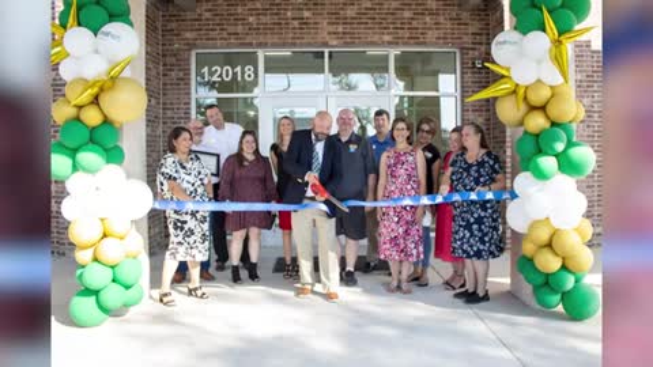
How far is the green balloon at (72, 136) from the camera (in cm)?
472.7
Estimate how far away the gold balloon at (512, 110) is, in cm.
512.9
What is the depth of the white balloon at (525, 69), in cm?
492.2
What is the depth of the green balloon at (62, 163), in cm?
468.9
